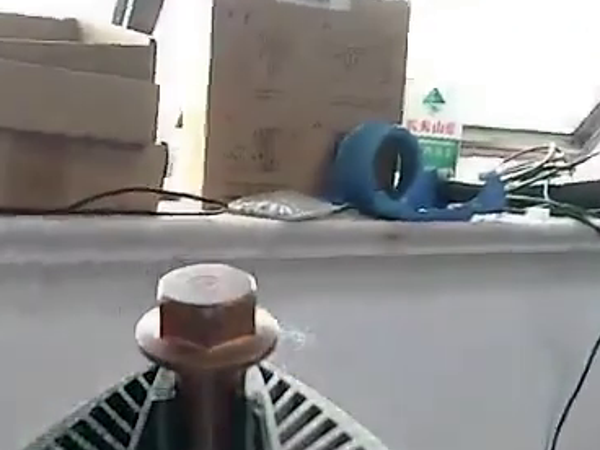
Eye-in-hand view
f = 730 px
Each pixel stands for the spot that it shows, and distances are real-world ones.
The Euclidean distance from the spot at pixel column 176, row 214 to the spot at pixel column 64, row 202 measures 3.3in.
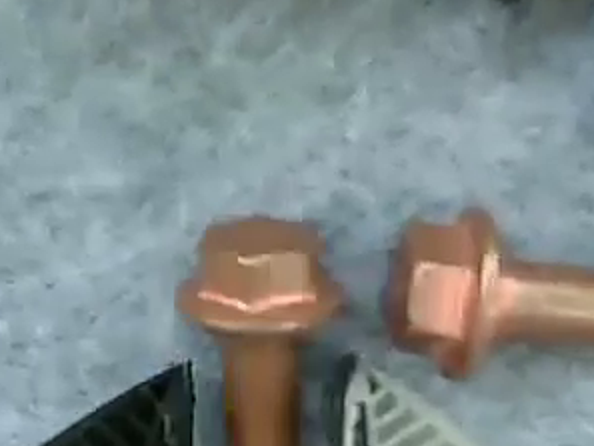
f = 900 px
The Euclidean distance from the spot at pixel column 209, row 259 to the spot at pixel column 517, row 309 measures 1.4in.
